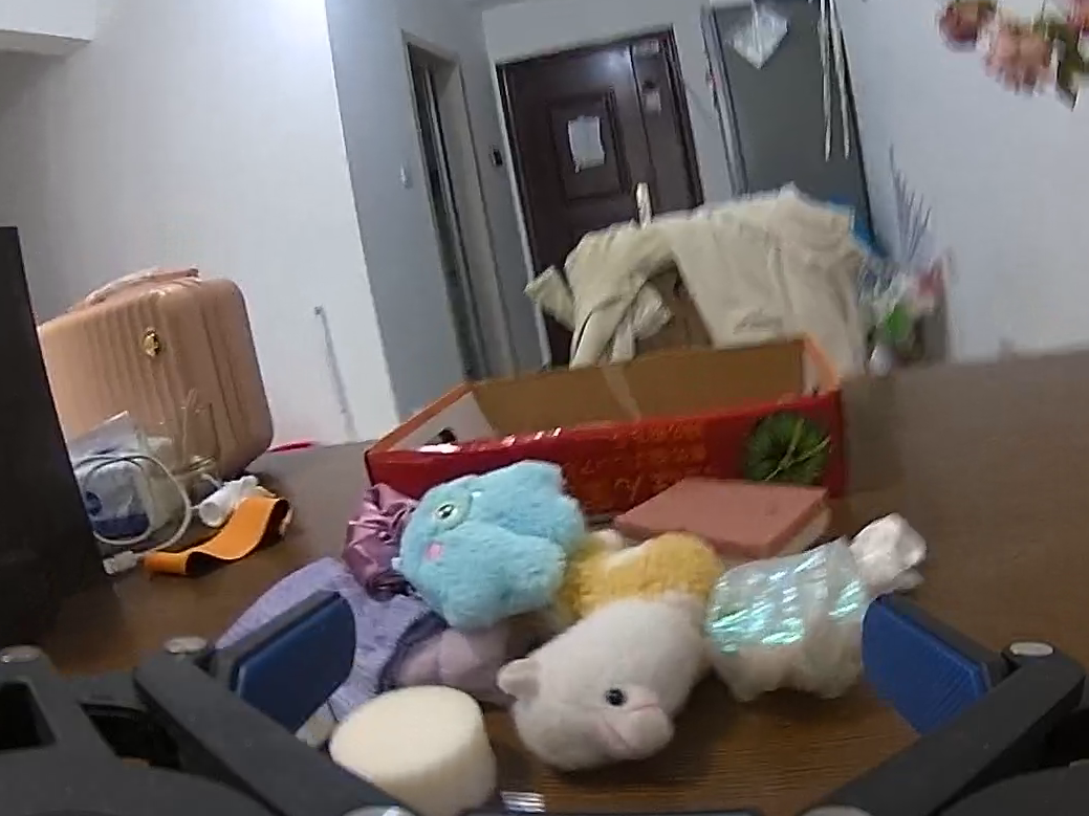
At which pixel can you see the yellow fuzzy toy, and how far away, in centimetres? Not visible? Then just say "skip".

x=647, y=572, 30.9 centimetres

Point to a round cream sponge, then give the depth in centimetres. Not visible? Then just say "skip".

x=418, y=745, 25.7 centimetres

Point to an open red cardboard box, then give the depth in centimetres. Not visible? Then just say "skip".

x=641, y=457, 48.9 centimetres

